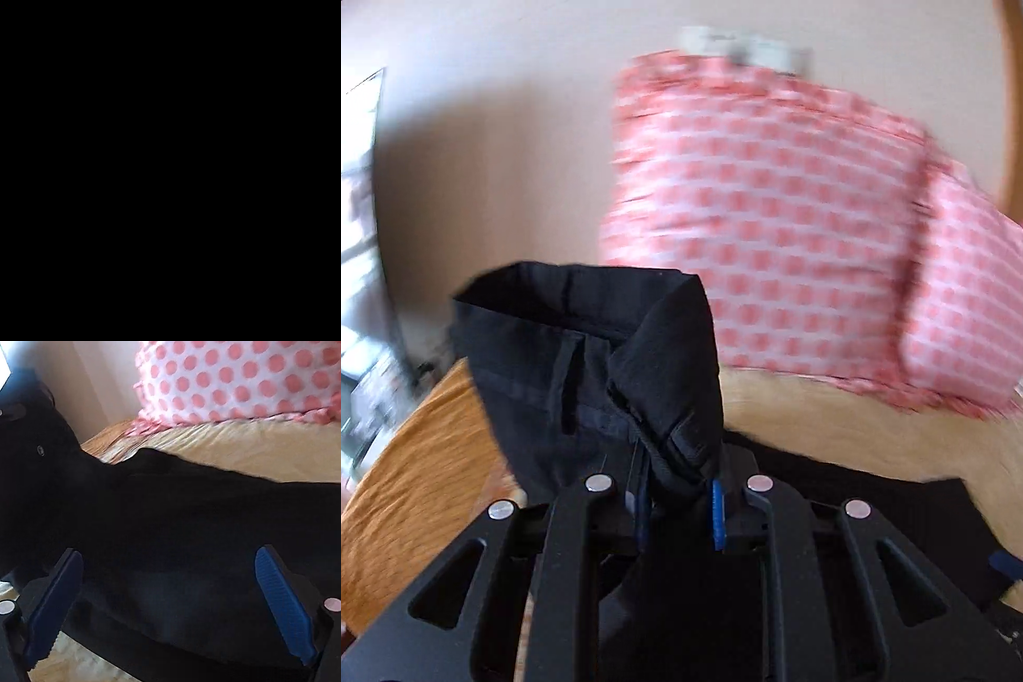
Measured from the camera, is the spot at pixel (50, 585) farther than the spot at pixel (14, 633)?
=> yes
If I'm looking through this camera, how far away is the spot at pixel (273, 569)?
=> 9.7 centimetres
Tell me the depth offset from the spot at pixel (176, 666) to the spot at pixel (249, 373).
=> 22.6 centimetres
If you measured from the camera, would the spot at pixel (287, 405) or the spot at pixel (335, 564) be closer?
=> the spot at pixel (335, 564)
Between the spot at pixel (249, 373) and the spot at pixel (176, 666), what's the distance?
=> 40.7 centimetres
